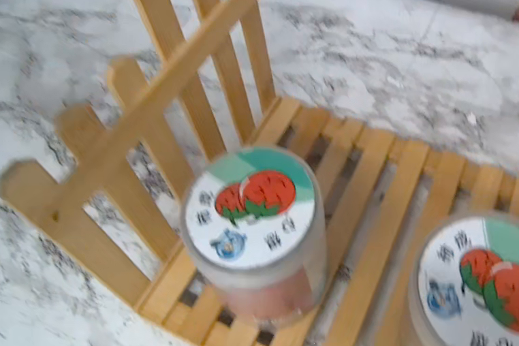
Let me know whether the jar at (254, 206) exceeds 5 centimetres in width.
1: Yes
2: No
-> 1
